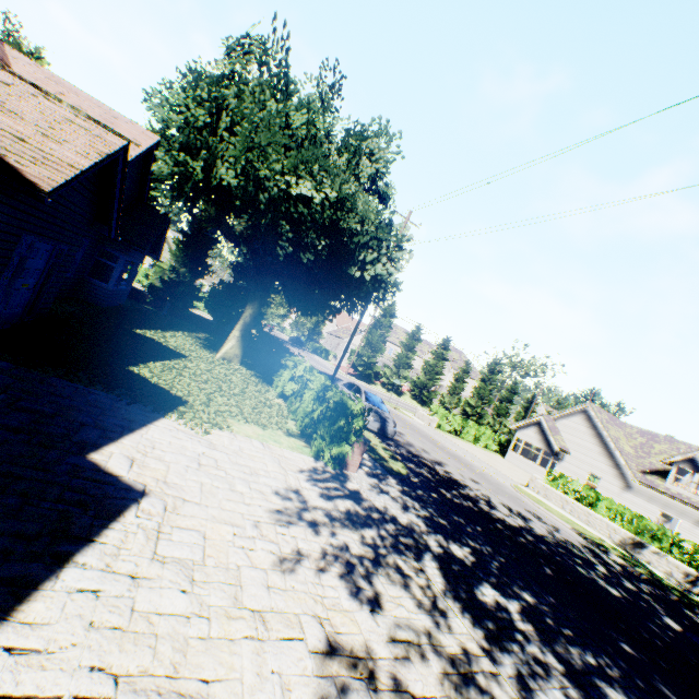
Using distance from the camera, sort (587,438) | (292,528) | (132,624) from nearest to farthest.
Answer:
(132,624)
(292,528)
(587,438)

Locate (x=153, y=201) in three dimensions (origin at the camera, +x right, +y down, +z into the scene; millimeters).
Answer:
(-12463, -9408, 22219)

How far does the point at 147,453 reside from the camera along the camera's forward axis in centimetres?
575

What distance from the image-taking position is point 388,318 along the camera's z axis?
48188 mm

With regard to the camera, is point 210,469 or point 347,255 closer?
point 210,469

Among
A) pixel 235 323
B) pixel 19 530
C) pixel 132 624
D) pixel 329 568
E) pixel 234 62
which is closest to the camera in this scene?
pixel 132 624

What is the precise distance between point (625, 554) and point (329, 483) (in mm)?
15398

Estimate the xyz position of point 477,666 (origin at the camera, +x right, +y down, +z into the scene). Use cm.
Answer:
(162, 401, 442)

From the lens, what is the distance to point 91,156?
298 inches

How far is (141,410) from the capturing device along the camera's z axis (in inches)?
286

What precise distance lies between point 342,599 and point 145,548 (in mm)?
2466

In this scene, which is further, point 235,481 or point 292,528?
point 235,481

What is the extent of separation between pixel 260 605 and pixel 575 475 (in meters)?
32.7

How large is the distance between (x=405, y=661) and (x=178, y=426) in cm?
571

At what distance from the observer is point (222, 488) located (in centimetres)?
574

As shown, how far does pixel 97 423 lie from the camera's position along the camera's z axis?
5.96 metres

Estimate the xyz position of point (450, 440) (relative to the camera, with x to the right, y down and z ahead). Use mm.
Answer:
(8089, 7302, 27984)

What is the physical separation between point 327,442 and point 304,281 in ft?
24.1

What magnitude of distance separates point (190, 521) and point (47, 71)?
18.4 m

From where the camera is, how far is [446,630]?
4.82 meters

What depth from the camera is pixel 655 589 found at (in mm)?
12227

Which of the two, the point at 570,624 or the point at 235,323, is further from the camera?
the point at 235,323

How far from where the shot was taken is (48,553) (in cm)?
328
